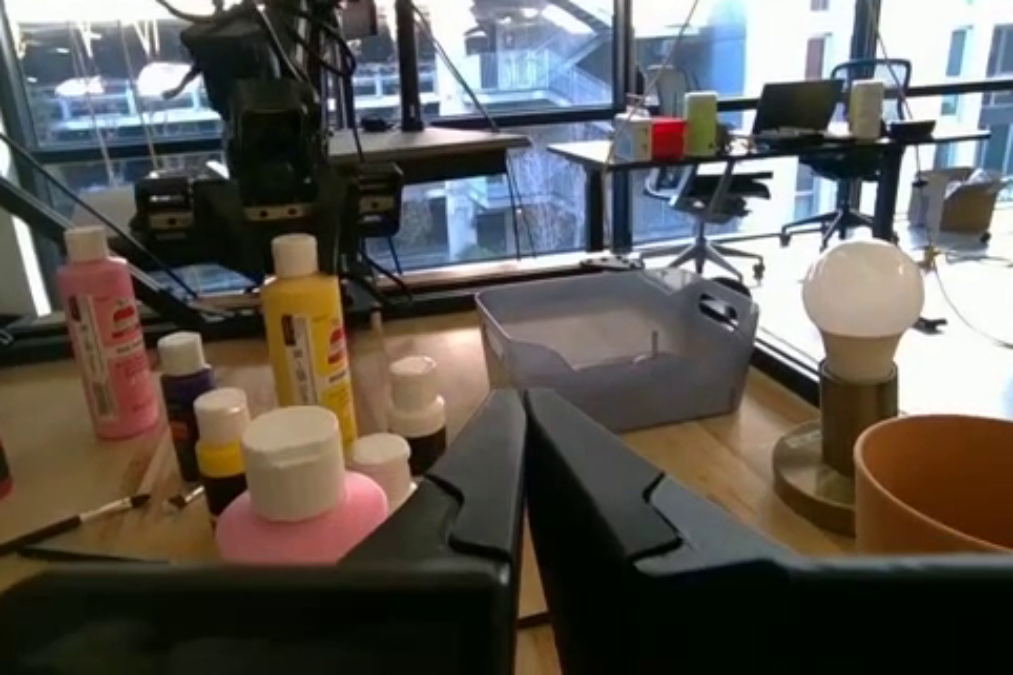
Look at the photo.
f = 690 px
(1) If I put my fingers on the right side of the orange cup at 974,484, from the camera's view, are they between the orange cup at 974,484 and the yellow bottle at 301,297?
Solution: no
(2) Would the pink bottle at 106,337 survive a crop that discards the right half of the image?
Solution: yes
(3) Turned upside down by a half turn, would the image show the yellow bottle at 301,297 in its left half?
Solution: no
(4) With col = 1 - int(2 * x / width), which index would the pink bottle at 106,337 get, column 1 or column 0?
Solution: column 1
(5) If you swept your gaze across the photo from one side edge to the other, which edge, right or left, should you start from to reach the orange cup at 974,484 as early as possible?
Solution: right
